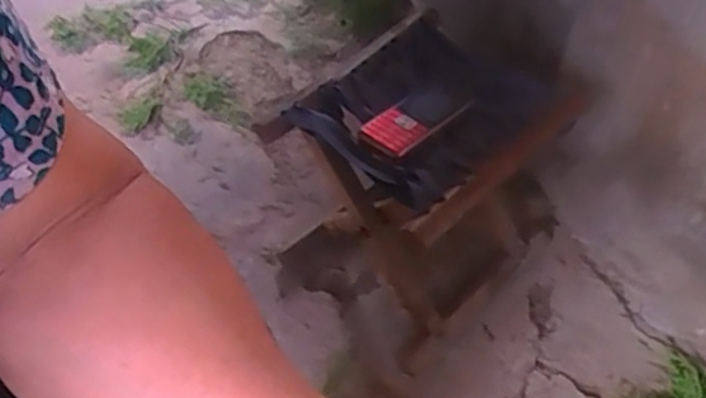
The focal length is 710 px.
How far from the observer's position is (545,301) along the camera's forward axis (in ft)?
2.803

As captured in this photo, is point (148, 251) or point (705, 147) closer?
point (148, 251)

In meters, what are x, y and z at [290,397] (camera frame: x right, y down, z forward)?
(-0.021, 0.067, 0.239)

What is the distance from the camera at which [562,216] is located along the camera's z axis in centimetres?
93.7

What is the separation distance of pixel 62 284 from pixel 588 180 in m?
0.770

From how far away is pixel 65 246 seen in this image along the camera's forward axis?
0.871 feet

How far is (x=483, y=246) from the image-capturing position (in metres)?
0.872

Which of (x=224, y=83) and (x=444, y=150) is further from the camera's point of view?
(x=224, y=83)

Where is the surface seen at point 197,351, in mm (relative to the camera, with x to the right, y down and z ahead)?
(-54, 53, 243)

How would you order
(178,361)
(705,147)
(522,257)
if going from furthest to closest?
(522,257) → (705,147) → (178,361)

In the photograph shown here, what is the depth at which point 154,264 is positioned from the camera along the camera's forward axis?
0.853 feet

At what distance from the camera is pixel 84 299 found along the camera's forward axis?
0.827 ft

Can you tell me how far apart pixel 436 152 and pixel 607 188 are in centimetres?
30.1

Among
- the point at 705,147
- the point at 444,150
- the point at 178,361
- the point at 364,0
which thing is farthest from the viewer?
the point at 364,0

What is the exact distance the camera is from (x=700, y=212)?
78.1 centimetres

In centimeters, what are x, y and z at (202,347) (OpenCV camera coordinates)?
(-5.2, 5.1, 24.4)

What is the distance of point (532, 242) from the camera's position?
878mm

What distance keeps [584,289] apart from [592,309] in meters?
0.028

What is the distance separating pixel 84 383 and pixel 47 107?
0.328 feet

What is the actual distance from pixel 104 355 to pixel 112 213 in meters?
0.057

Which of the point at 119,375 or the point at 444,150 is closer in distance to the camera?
the point at 119,375

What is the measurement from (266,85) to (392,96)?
1.428ft

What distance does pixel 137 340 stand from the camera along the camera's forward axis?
0.244 metres
